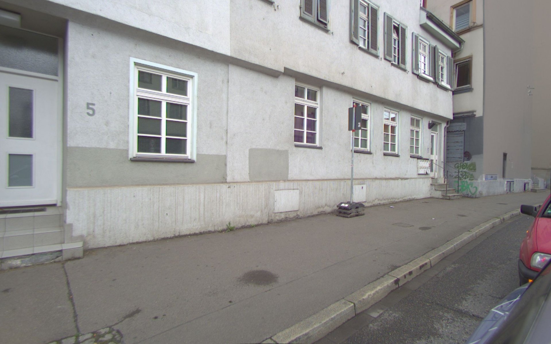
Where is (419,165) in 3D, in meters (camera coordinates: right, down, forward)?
(6.14, -0.11, 11.88)

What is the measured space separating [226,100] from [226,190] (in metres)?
1.83

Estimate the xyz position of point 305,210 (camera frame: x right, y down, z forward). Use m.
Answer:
(0.89, 1.05, 7.41)

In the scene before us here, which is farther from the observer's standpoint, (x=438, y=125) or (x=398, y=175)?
(x=438, y=125)

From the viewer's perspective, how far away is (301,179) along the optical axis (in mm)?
7316

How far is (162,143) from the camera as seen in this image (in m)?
5.27

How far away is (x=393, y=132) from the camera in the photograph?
10.7 meters

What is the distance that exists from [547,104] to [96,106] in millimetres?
22924

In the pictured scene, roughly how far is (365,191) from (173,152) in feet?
20.6

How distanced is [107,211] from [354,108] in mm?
6354

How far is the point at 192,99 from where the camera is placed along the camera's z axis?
564cm

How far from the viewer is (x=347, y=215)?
7.62m

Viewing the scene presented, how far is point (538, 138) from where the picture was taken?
1673 centimetres

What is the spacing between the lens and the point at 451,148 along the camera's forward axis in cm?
1437

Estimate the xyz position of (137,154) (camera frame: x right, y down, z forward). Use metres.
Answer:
(-2.37, -0.24, 5.04)

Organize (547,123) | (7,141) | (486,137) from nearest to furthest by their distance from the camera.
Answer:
(7,141)
(486,137)
(547,123)

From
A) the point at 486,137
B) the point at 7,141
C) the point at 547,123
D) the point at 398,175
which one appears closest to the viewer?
the point at 7,141

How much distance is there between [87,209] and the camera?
4329 mm

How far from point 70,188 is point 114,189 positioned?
583 millimetres

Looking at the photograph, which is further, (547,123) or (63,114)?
(547,123)

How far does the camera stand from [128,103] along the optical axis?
485 cm

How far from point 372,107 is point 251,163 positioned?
5.46 metres
